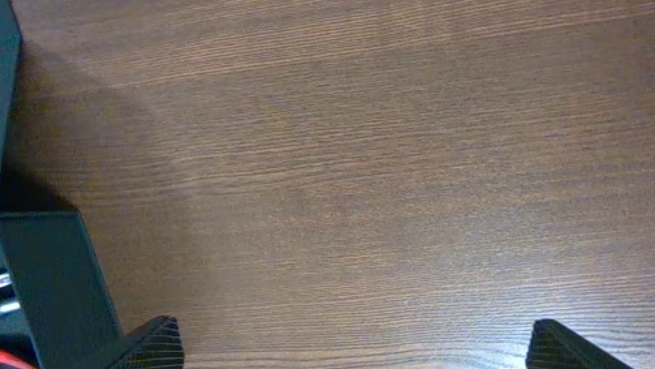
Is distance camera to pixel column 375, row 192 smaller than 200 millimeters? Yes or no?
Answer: No
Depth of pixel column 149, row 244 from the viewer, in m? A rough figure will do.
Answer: 0.38 meters, roughly.
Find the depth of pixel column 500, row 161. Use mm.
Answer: Approximately 341 millimeters.
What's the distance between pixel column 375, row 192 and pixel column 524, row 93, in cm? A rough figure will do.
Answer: ~15 centimeters
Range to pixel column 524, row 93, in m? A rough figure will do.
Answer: About 0.34 meters.
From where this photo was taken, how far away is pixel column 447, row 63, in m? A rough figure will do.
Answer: Depth: 0.35 meters.
